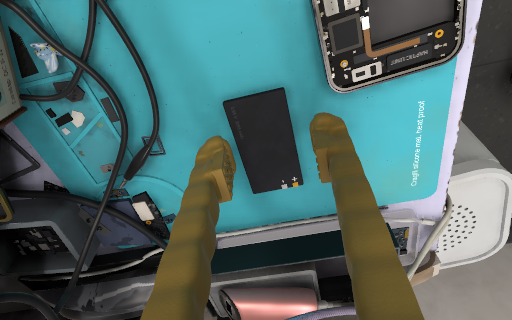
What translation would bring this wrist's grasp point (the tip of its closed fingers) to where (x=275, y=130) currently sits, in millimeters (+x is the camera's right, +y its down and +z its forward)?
(3, -11, 18)

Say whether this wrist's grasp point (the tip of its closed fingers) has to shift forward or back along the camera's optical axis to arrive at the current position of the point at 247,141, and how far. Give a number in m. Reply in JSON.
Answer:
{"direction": "forward", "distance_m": 0.023}

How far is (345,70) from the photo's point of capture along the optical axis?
16.8 cm

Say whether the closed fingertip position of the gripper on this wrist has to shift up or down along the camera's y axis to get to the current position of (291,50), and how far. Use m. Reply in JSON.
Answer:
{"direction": "up", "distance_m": 0.053}

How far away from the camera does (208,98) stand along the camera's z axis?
0.183m

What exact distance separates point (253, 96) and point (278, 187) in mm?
73

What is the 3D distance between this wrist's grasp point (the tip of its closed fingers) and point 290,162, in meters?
0.038

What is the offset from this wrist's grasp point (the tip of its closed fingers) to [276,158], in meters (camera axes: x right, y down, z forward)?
(0.005, 0.007, 0.031)

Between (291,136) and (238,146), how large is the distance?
0.035 meters

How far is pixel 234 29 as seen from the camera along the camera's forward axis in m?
0.160

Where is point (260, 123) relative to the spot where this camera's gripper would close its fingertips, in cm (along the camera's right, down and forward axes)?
(-0.6, -1.5, 1.5)

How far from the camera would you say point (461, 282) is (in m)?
1.253

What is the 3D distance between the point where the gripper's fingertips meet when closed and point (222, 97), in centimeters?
4.3

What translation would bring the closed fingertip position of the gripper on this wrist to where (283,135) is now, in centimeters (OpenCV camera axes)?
(0.9, -0.8, 2.1)

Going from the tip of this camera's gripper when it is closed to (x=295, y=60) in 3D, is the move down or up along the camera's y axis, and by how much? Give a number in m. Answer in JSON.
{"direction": "up", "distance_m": 0.048}

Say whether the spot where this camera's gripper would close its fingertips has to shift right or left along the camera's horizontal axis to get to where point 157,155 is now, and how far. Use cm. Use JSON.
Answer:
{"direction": "left", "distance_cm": 7.6}

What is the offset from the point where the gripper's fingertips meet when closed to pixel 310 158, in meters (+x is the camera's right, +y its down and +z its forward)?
(0.029, 0.007, 0.037)

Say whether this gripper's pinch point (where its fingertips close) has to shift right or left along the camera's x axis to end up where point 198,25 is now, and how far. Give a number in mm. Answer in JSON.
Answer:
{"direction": "left", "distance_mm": 39}

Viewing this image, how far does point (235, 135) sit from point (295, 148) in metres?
0.040

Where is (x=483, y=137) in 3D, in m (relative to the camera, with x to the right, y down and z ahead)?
(0.827, -0.082, 1.102)
